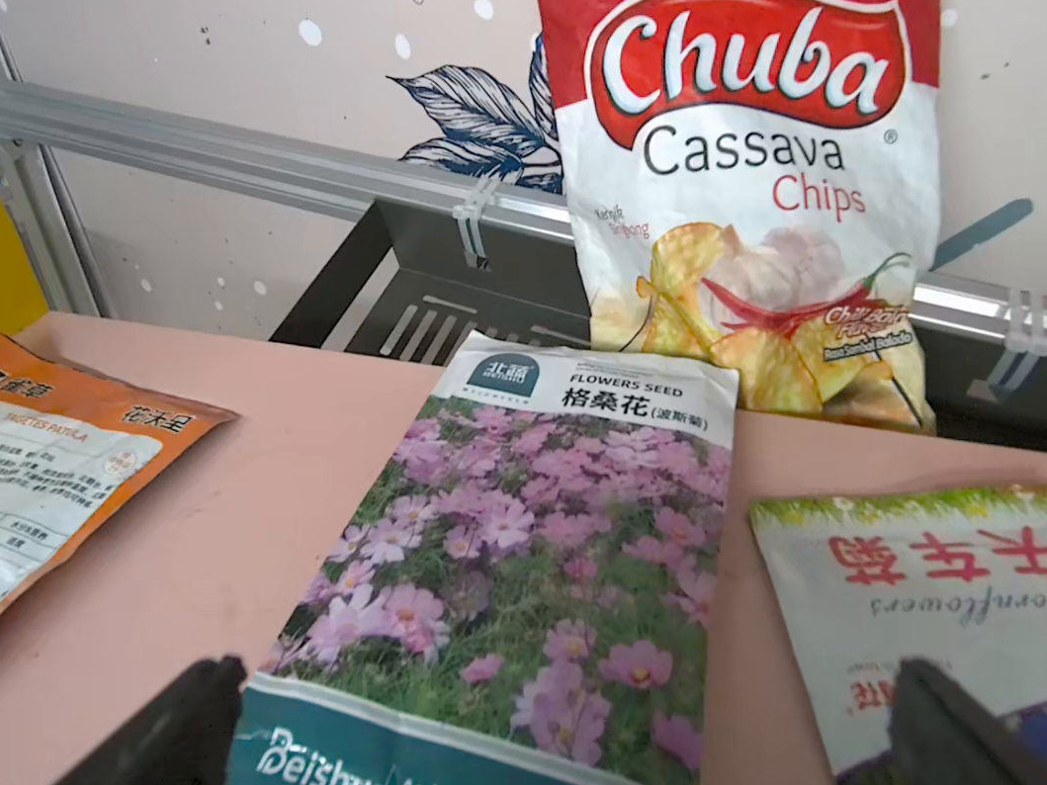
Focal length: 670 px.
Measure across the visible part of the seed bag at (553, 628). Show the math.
Actual size ~ 11.0 cm
Endpoints: (302, 599), (705, 647)
Size in the image = sqrt((705 - 302)**2 + (647 - 599)**2) = 406 px
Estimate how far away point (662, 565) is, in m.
0.185
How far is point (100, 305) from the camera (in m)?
0.664
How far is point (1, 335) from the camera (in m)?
0.269
